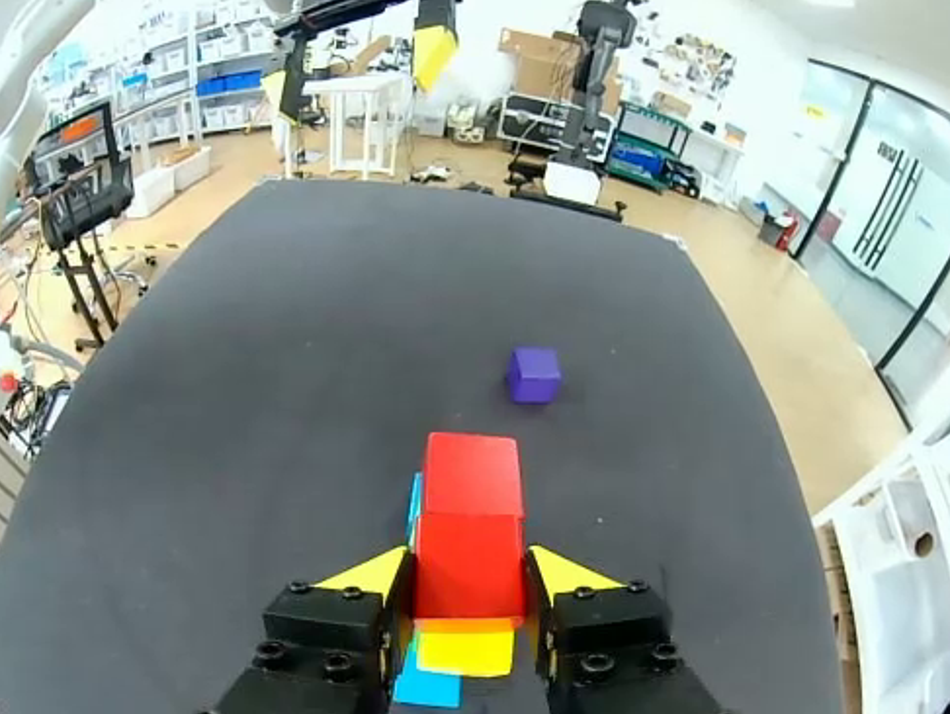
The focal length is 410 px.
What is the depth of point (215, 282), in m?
0.349
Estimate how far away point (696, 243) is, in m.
2.595
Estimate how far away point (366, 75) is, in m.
1.752
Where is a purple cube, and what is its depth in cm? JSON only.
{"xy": [534, 376], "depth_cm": 29.0}
